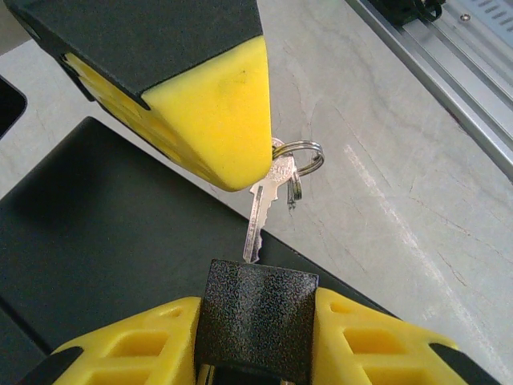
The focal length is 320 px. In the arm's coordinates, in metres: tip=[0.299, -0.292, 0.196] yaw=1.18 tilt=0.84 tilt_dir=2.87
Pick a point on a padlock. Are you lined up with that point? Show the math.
Padlock: pixel (256, 317)
Spot straight below the gripper: (254, 312)
Error right in the picture ≈ 0.002 m
Error up in the picture ≈ -0.001 m
Picture right, in the arm's axes = (cos(yaw), sin(yaw)) = (cos(1.18), sin(1.18)) = (0.381, 0.925)
Picture up, in the arm's axes = (-sin(yaw), cos(yaw)) = (-0.925, 0.381)
Move = error right × picture right + error up × picture up = 0.002 × (0.381, 0.925) + (-0.001) × (-0.925, 0.381) = (0.002, 0.001) m
Target = tip + move = (0.299, -0.292) + (0.002, 0.001) = (0.301, -0.291) m
Length of the move = √(0.002² + 0.001²) = 0.002 m
Lined up (within 0.02 m)? 0.002 < 0.02, so yes
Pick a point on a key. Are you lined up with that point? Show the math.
Key: pixel (262, 208)
Spot straight below the gripper: (254, 312)
Error right in the picture ≈ 0.003 m
Error up in the picture ≈ 0.033 m
Picture right, in the arm's axes = (cos(yaw), sin(yaw)) = (cos(1.18), sin(1.18)) = (0.381, 0.925)
Picture up, in the arm's axes = (-sin(yaw), cos(yaw)) = (-0.925, 0.381)
Move = error right × picture right + error up × picture up = 0.003 × (0.381, 0.925) + 0.033 × (-0.925, 0.381) = (-0.029, 0.015) m
Target = tip + move = (0.299, -0.292) + (-0.029, 0.015) = (0.270, -0.277) m
Length of the move = √((-0.029)² + 0.015²) = 0.033 m
Lined up (within 0.02 m)? 0.033 ≥ 0.02, so no
